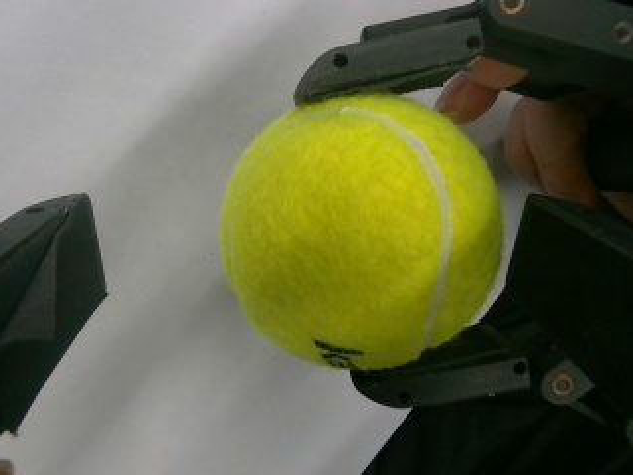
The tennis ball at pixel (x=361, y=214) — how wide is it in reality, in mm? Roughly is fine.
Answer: About 66 millimetres across.
